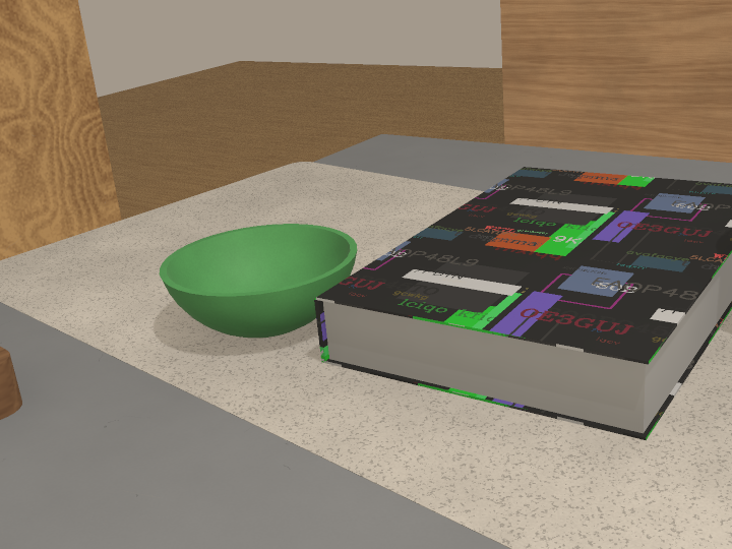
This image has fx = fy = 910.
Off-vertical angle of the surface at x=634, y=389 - 0 deg
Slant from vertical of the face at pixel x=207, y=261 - 25 deg
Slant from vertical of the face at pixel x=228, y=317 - 28 deg
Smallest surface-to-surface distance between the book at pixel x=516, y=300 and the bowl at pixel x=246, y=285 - 0.5cm
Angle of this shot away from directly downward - 68 deg
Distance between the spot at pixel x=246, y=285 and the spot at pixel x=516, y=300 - 14.1cm
